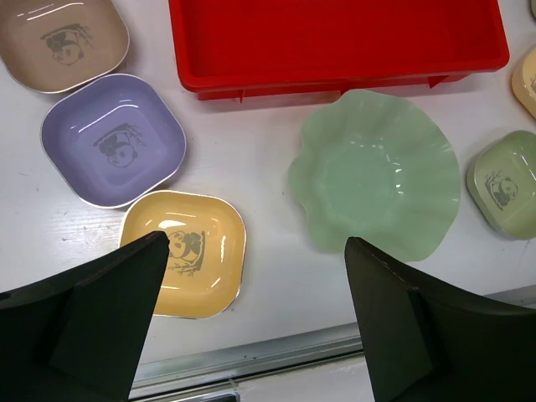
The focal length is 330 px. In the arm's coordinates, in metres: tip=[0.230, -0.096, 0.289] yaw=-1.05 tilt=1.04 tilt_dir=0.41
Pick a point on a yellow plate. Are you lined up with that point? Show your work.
Yellow plate: at (188, 252)
Spot straight below the gripper: (223, 248)
Gap right in the picture ≈ -0.043 m
Gap up in the picture ≈ -0.004 m
Picture right, in the arm's axes = (cos(yaw), sin(yaw)) = (cos(-1.05), sin(-1.05)) = (0.498, -0.867)
Picture up, in the arm's axes = (-sin(yaw), cos(yaw)) = (0.867, 0.498)
Move = gap right × picture right + gap up × picture up = -0.043 × (0.498, -0.867) + (-0.004) × (0.867, 0.498) = (-0.025, 0.035) m
New position = tip + move = (0.230, -0.096) + (-0.025, 0.035) = (0.205, -0.061) m
Length of the move = √((-0.025)² + 0.035²) = 0.043 m
Lined up (within 0.02 m)? 0.043 ≥ 0.02, so no
